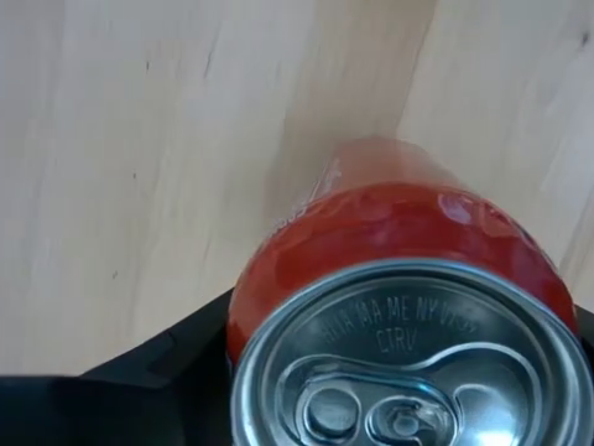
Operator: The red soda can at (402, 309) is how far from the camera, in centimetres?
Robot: About 6.0 cm.
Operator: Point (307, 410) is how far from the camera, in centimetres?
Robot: About 6.5 cm.
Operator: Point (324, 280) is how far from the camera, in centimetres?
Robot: About 6.0 cm.
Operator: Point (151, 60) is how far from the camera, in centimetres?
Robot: About 16.7 cm.
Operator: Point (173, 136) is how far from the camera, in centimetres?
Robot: About 17.4 cm.
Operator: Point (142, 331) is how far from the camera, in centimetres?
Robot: About 19.4 cm.
